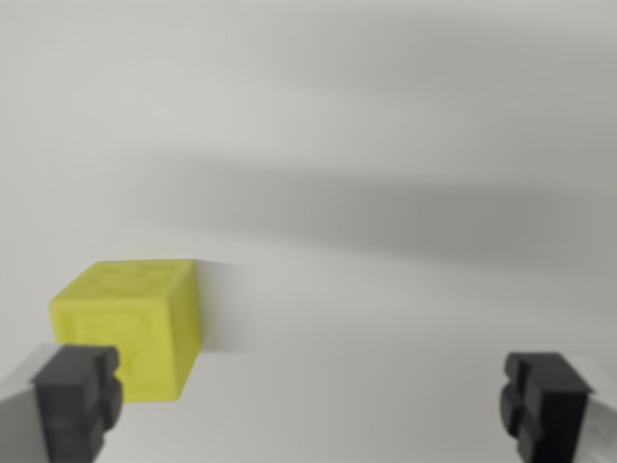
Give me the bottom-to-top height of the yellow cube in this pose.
The yellow cube rises 5.2 cm from the table.
